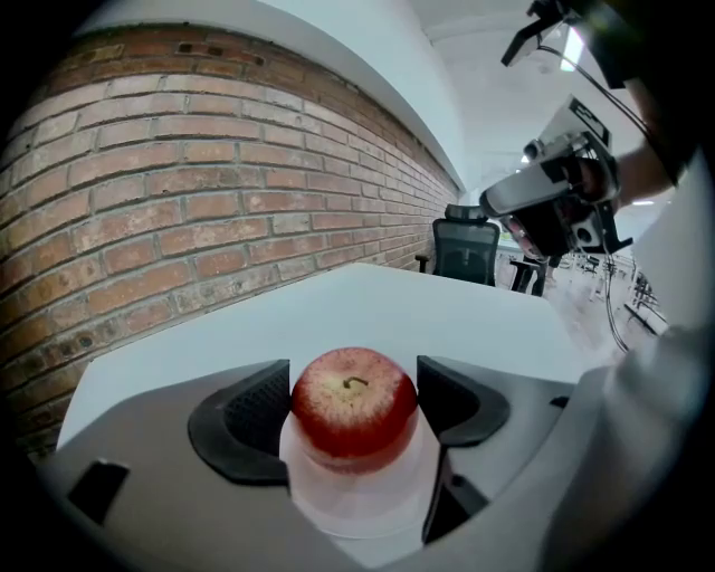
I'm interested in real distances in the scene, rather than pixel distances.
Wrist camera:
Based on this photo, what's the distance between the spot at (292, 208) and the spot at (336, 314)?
around 29.6 cm
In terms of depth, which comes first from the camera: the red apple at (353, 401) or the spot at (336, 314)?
the red apple at (353, 401)
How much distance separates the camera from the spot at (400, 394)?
around 8.7 cm
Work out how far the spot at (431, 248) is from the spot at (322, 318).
around 138.6 cm
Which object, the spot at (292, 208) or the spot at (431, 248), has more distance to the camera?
the spot at (431, 248)
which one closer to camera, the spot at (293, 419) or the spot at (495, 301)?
the spot at (293, 419)
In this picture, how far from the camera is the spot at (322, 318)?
around 28.4 cm
